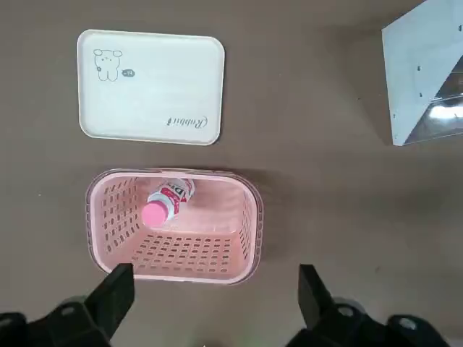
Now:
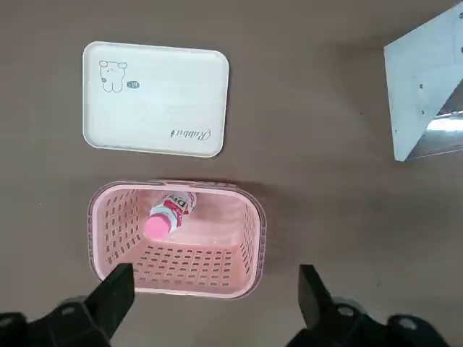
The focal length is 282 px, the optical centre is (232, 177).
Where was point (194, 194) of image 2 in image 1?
[191, 181]
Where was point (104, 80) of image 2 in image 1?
[99, 69]
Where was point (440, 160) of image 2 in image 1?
[438, 144]
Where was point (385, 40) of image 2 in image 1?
[383, 21]
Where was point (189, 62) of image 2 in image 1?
[184, 49]
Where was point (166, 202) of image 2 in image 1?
[163, 189]
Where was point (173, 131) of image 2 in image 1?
[169, 120]
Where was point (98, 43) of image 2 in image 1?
[92, 31]
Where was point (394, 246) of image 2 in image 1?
[392, 231]
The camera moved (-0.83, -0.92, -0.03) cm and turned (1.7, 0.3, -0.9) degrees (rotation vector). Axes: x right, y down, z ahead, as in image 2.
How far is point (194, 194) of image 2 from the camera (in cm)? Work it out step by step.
In image 1: (191, 181)
Lens distortion: small
Without the rotation = (191, 181) rotated by (-1.7, -0.3, 0.9) degrees = (189, 189)
Parallax in x = 189 - 194 = -5 px, too small to triangulate
Depth ≈ 60.8 cm
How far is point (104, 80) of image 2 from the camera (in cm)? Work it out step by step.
In image 1: (99, 69)
Lens distortion: small
Without the rotation = (99, 69) rotated by (-1.7, -0.3, 0.9) degrees = (100, 76)
Parallax in x = 100 - 104 = -4 px, too small to triangulate
Depth ≈ 59.6 cm
